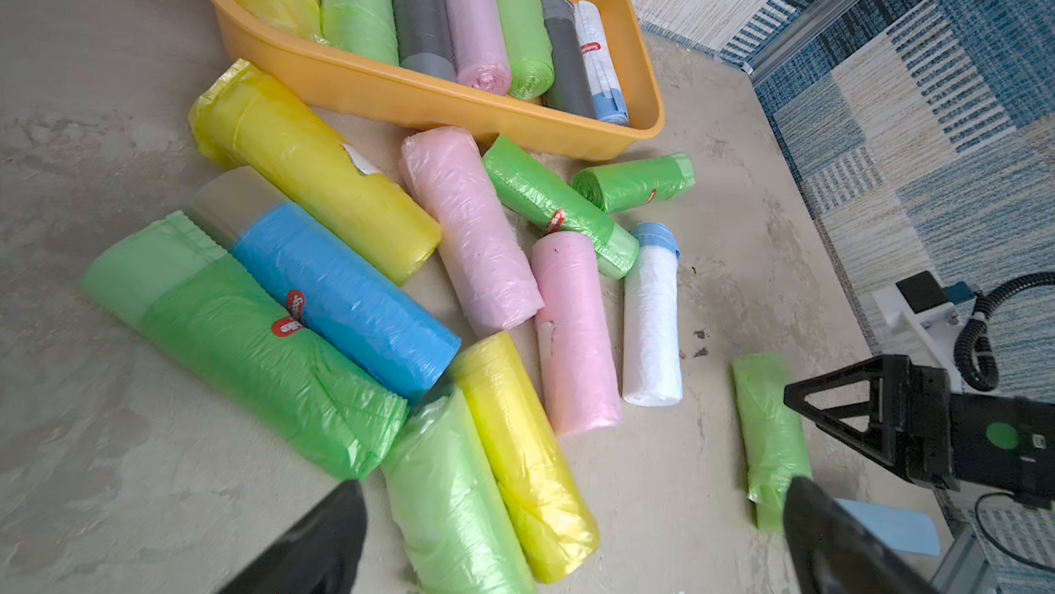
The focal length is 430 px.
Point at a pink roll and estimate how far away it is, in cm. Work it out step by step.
Location: (570, 320)
Edge pixels: (538, 336), (606, 326)
Span in pixels = sqrt((606 - 538)**2 + (336 - 326)**2) = 69 px
Physical span ~ 4.8 cm
Distance from the camera = focal length * physical span / span in pixels = 430 * 4.8 / 69 = 29.9 cm
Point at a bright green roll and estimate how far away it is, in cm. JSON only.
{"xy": [447, 506], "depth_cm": 20.6}
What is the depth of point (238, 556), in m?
0.194
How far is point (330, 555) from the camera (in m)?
0.081
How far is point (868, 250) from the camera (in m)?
0.662
